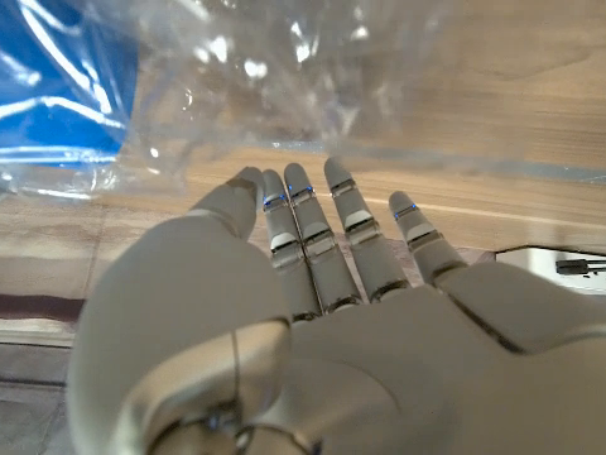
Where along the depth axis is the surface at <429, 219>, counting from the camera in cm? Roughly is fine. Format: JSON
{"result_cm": 34}
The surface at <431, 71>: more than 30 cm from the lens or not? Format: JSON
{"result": false}
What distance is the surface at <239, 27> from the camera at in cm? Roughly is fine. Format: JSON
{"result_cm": 12}
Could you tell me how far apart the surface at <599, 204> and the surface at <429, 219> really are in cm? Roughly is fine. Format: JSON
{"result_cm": 14}
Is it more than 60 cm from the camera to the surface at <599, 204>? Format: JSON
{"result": false}
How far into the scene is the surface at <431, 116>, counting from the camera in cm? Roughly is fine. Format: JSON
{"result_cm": 16}
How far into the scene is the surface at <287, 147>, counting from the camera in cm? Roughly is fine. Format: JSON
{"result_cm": 21}
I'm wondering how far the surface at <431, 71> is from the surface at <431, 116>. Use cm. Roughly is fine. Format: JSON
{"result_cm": 3}
